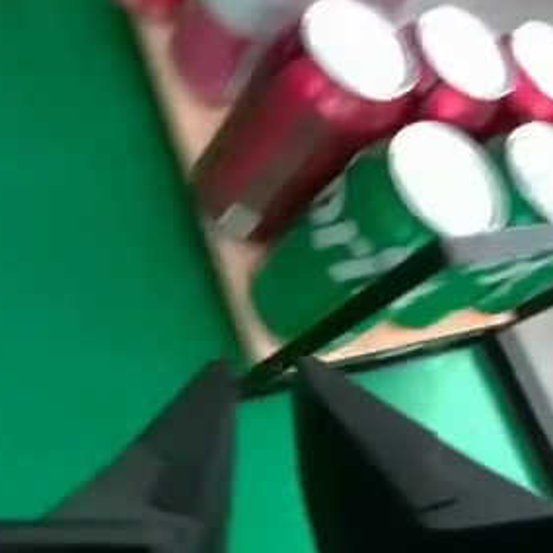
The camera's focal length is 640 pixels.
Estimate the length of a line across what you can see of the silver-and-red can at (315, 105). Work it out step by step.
Actual size ≈ 12.5 cm
Edges: (208, 213), (394, 27)
Size in the image = √((394 - 208)² + (213 - 27)²) = 263 px
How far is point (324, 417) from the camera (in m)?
0.093
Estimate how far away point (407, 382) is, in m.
0.416
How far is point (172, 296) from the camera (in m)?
0.372
